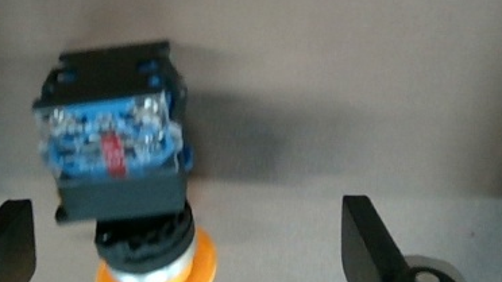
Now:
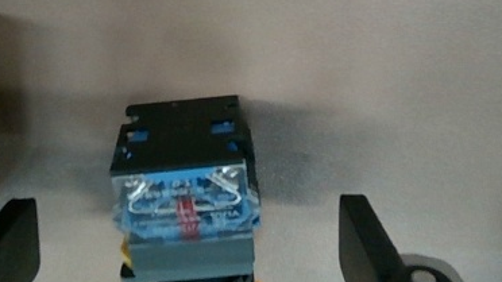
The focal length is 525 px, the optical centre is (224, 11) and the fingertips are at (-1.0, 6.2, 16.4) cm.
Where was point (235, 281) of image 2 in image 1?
[170, 221]
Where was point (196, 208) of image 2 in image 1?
[120, 143]
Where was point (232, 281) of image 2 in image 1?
[167, 221]
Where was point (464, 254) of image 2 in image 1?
[410, 205]
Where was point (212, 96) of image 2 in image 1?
[144, 43]
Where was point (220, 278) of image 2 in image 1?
[152, 217]
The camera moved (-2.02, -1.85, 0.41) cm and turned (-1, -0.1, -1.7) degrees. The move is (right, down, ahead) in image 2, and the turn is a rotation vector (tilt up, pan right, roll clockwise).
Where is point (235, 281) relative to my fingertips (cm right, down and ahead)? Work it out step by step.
Match in image 1: (170, 221)
Lens distortion: small
With the camera's turn undone = (170, 221) rotated by (1, 0.1, 1.7) degrees = (165, 209)
Shift in y = 209 - 281 = -72 px
Pixels from centre = 209 - 11 = 198 px
Depth = (focal length · move down - pixels from centre · move ahead) / shift = (525 · (-1.85) - 198 · 0.41) / (-72) = (-971.25 - 81.18) / (-72) = -1052.43 / (-72) = 14.6 cm
Right of the camera = (x - centre x) · depth / focal length = (235 - 224) · 14.6 / 525 = 0.3 cm
Down from the camera = (y - centre y) · depth / focal length = (281 - 11) · 14.6 / 525 = 7.5 cm
Offset = (right, down, depth) - fingertips = (0.3, 7.5, 14.6) - (-1.0, 6.2, 16.4) = (1.3, 1.3, -1.8) cm
Between the fingers? maybe
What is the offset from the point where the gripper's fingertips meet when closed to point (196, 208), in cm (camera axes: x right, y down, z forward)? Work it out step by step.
Match in image 1: (120, 143)
Lens distortion: small
With the camera's turn undone = (120, 143) rotated by (1, 0.1, 1.7) degrees = (118, 130)
Shift in x = 118 - 196 = -78 px
Pixels from centre = 118 - 224 = -106 px
Depth = (focal length · move right - pixels from centre · move ahead) / shift = (525 · (-2.02) - (-106) · 0.41) / (-78) = (-1060.5 - (-43.46)) / (-78) = -1017.04 / (-78) = 13.0 cm
Right of the camera = (x - centre x) · depth / focal length = (196 - 224) · 13.0 / 525 = -0.7 cm
Down from the camera = (y - centre y) · depth / focal length = (208 - 11) · 13.0 / 525 = 4.9 cm
Offset = (right, down, depth) - fingertips = (-0.7, 4.9, 13.0) - (-1.0, 6.2, 16.4) = (0.3, -1.3, -3.4) cm
Between the fingers? maybe
